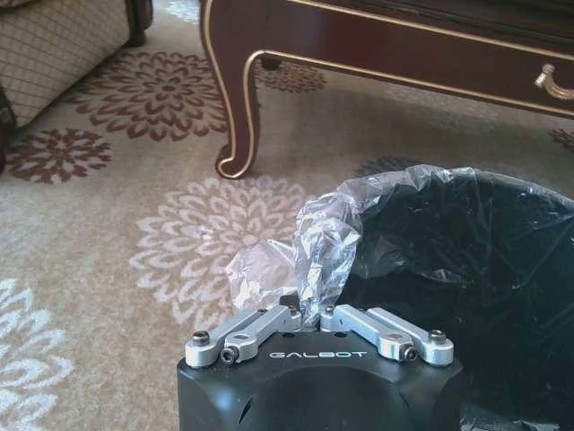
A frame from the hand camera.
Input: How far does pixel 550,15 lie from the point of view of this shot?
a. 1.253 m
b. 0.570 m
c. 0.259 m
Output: b
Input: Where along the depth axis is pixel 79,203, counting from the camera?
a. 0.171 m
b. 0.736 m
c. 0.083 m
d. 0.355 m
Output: b
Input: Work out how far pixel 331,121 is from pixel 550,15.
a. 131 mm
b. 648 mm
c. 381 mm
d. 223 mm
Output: b
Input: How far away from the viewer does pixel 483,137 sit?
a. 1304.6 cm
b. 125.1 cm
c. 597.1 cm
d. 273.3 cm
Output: b
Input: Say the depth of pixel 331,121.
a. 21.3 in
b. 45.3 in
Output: b
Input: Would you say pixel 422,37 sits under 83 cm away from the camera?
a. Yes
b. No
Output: a
